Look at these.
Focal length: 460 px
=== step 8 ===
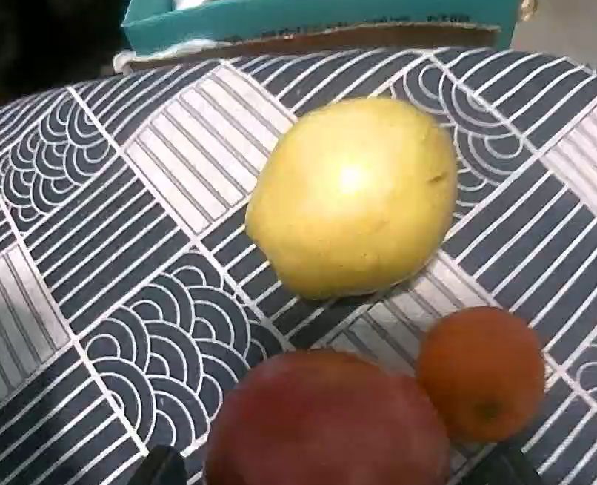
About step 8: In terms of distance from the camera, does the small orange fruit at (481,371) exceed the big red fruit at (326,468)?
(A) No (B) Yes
B
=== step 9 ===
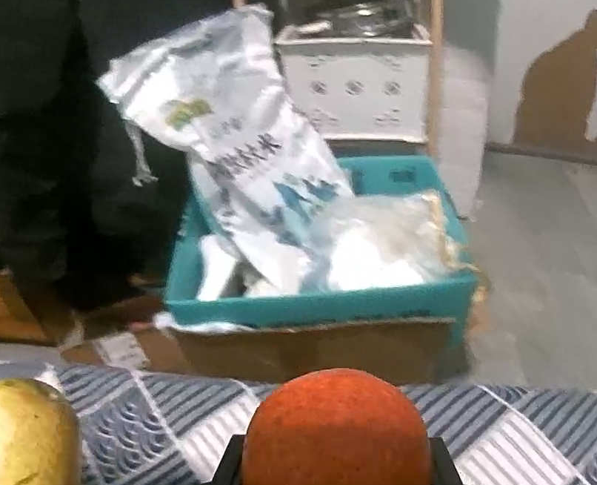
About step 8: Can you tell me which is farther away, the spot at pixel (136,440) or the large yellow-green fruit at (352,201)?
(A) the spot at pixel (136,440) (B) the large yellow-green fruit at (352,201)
A
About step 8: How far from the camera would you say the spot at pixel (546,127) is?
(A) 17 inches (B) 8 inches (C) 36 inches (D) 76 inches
B
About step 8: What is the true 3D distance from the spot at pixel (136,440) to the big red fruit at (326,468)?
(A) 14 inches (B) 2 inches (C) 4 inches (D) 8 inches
C
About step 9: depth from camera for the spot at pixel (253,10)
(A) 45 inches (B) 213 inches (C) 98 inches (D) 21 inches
D
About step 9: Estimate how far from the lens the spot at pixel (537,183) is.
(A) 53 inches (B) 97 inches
A
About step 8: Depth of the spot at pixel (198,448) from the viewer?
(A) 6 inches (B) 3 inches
A
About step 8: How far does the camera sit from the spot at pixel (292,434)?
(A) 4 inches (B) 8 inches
A
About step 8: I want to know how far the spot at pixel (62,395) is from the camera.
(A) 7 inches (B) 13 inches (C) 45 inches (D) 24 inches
A
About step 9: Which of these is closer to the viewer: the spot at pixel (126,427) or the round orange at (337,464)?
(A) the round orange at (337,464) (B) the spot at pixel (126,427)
A
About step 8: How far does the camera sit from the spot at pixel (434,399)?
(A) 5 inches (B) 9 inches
A
